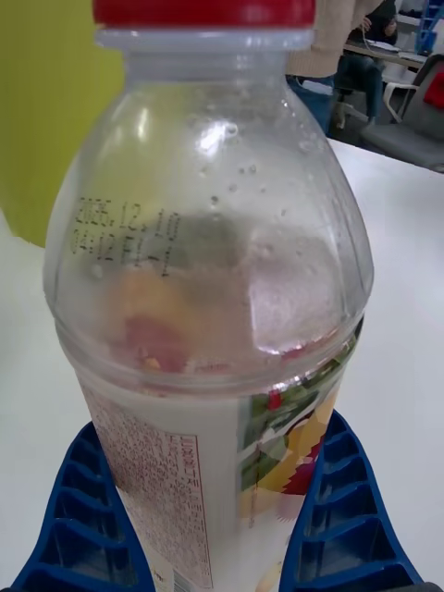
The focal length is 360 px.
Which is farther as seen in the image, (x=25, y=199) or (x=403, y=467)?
(x=25, y=199)

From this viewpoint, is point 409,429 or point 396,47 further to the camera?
point 396,47

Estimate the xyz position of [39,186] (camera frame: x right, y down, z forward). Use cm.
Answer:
(-14.7, -9.0, 29.2)

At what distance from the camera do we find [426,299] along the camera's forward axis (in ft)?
1.21

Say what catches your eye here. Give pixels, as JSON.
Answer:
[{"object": "bottle", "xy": [213, 277]}]

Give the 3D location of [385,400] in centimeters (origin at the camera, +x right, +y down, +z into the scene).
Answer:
(12.4, 7.7, 27.2)

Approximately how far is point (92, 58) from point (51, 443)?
0.790ft

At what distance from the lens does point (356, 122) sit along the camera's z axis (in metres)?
3.00

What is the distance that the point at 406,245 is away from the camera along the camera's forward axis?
443 mm

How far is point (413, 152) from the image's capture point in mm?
2037

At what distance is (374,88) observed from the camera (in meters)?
2.63

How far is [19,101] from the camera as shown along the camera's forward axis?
245 millimetres

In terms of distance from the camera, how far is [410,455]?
24.2 centimetres

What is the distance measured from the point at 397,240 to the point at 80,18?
0.40 metres

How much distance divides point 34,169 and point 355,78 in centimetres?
326.4

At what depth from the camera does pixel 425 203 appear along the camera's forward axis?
0.54 meters

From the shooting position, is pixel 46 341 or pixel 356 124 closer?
pixel 46 341
